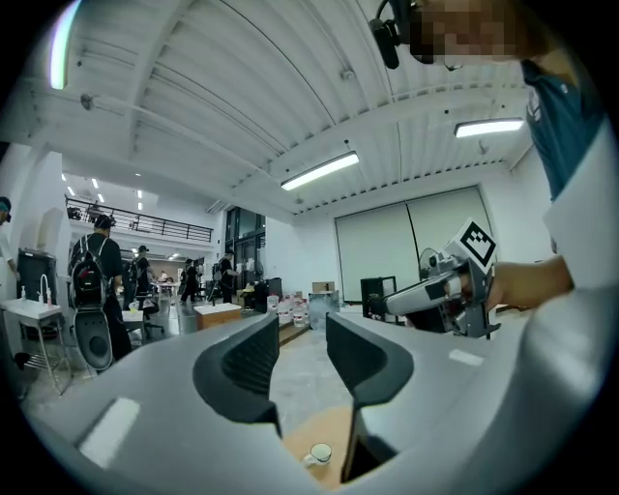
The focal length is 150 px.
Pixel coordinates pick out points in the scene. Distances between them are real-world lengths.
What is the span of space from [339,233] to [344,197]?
91.5cm

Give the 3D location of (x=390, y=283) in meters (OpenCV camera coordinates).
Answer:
(1.569, 0.723, 2.476)

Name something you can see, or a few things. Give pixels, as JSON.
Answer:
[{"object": "cup", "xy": [317, 452]}]

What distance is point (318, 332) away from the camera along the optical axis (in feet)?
9.196

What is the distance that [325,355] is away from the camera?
187.1 cm

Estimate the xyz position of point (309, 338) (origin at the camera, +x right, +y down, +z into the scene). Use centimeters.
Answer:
(6.0, 177.7, 248.5)

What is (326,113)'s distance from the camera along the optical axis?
51.01 inches

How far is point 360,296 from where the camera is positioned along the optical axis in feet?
10.731

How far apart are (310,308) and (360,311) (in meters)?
1.129

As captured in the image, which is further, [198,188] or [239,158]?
[198,188]

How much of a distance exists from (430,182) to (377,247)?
1.892m

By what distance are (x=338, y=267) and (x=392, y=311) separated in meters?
3.465

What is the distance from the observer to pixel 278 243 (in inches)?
179.58

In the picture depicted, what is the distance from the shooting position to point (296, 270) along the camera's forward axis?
13.376 ft

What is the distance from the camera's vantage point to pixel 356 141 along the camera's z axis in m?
1.731

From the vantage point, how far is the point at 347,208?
135.95 inches

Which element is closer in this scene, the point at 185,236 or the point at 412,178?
the point at 412,178

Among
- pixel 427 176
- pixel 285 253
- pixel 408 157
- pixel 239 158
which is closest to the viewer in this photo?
pixel 239 158
